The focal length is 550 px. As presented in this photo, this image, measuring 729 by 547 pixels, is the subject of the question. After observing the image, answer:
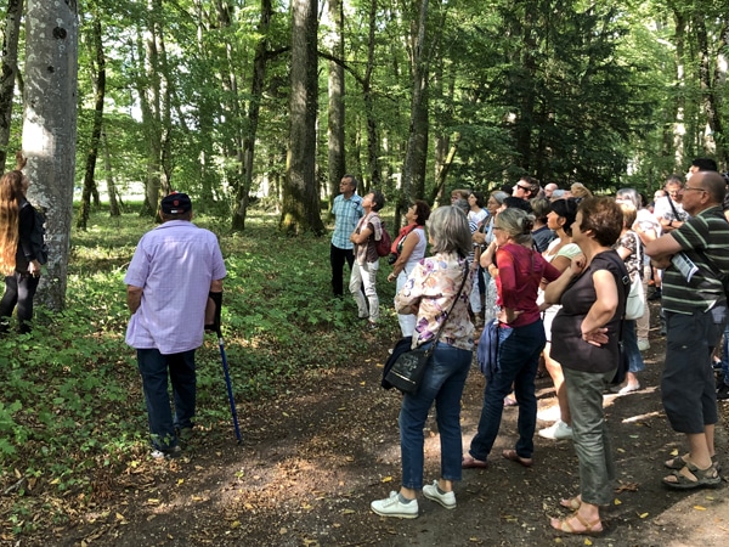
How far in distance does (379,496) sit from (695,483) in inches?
89.8

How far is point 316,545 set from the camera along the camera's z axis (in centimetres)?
346

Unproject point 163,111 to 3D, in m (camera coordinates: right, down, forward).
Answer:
(-5.60, -4.51, 15.08)

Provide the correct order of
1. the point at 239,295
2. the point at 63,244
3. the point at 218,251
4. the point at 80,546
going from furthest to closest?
the point at 239,295 → the point at 63,244 → the point at 218,251 → the point at 80,546

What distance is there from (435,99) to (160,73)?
745 centimetres

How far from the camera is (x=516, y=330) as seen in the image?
423 cm

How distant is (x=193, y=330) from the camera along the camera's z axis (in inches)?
175

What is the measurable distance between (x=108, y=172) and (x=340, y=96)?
9445 mm

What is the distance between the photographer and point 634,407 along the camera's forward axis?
5.77m

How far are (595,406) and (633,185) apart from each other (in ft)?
61.0

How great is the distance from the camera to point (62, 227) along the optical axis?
6.75 metres

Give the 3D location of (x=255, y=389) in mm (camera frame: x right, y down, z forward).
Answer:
(-1202, 1280, 6021)

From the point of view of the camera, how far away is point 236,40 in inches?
683

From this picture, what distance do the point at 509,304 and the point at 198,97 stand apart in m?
12.7

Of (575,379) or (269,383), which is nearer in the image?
(575,379)

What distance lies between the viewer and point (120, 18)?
45.5 feet

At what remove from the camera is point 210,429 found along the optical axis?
5.01 m

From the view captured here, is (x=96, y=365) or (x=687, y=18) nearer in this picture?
(x=96, y=365)

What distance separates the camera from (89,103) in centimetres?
2604

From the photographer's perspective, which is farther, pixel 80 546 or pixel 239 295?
pixel 239 295

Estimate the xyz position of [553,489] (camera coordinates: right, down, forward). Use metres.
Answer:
(1.41, 1.62, 4.20)

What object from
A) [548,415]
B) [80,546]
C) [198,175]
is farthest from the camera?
[198,175]

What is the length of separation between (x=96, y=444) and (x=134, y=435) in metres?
0.30
